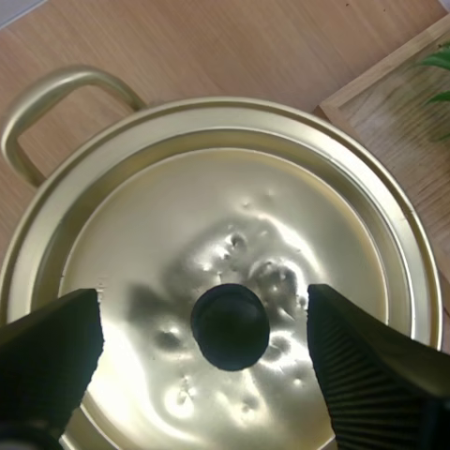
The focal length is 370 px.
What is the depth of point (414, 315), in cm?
15.0
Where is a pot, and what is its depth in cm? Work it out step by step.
Position in the image: (200, 194)
Opposite edges: (6, 258), (432, 258)
Size in pixels = 432 - 6 = 426 px
True size ≈ 16.5 cm
Distance from the camera = focal length · true size / size in pixels = 370 · 16.5 / 426 = 14.3 cm
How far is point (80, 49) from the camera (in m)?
0.216
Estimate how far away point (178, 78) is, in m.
0.221
